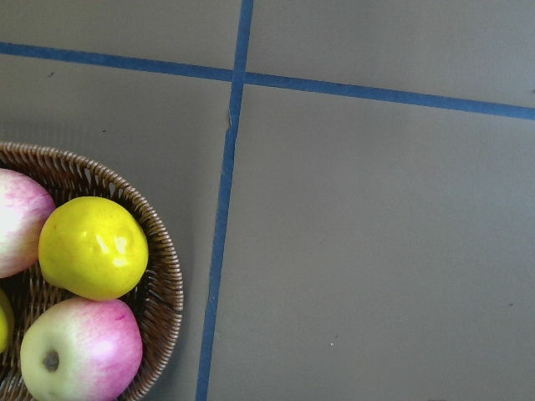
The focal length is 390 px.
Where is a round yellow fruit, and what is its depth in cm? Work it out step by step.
Position in the image: (94, 248)
Edge pixels: (44, 227), (145, 268)
Apparent size = √((145 − 44)² + (268 − 227)²) = 109 px
Actual size ≈ 7.4 cm
Distance = focal length × actual size ÷ apparent size = 390 × 7.4 ÷ 109 = 26.5 cm
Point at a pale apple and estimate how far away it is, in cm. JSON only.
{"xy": [82, 348], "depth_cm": 26.6}
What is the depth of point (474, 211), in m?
0.347
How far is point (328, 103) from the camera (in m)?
0.338
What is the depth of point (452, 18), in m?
0.335
